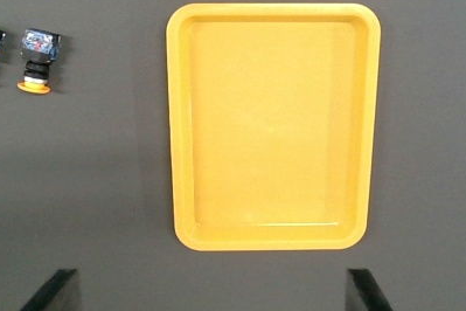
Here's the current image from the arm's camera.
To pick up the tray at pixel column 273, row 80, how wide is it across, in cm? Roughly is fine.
26 centimetres
